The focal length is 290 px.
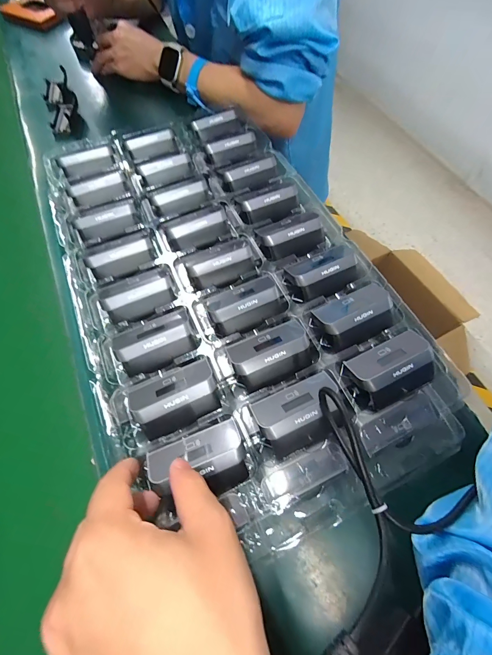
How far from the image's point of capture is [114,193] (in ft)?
1.223

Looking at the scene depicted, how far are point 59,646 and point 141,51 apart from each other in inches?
28.97

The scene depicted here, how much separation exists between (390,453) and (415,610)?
0.105 meters

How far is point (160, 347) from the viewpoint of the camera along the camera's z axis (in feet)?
0.891

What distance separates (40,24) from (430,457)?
1097mm

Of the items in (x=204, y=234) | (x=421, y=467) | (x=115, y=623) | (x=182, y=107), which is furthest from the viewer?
(x=182, y=107)

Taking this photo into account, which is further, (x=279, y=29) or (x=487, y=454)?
(x=279, y=29)

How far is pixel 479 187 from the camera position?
1401 millimetres

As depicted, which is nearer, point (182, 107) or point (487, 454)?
point (487, 454)

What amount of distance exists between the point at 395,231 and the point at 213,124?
1140mm

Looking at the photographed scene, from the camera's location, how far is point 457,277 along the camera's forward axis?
1.184 meters

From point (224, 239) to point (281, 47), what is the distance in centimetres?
28.1

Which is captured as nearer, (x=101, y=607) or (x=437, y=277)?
(x=101, y=607)

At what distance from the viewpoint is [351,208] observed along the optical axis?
1363mm

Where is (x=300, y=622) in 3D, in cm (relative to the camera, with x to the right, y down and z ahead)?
(4.1, 22.3, 22.5)

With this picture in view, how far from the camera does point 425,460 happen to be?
0.267m

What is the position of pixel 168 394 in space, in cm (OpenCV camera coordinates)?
(-6.6, 5.6, 25.1)

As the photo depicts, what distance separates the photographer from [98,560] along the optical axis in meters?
0.133

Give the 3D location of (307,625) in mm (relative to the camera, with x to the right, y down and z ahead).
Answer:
(47, 224, 224)

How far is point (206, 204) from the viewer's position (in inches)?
14.53

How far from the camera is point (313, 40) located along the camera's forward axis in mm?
373

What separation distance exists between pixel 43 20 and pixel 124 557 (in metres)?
1.041

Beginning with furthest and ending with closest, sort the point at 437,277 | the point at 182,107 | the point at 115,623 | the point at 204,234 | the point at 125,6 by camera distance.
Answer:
1. the point at 437,277
2. the point at 125,6
3. the point at 182,107
4. the point at 204,234
5. the point at 115,623
